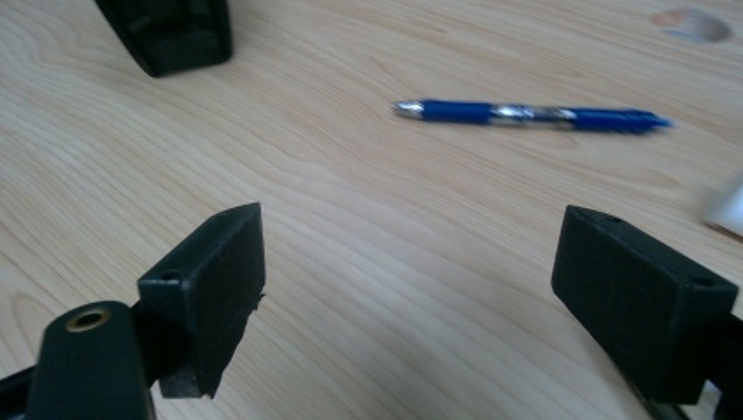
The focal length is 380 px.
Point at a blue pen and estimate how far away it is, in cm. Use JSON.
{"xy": [633, 121], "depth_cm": 20.0}
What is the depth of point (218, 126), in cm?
22.0
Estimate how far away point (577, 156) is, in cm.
19.7
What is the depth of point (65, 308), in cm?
15.6
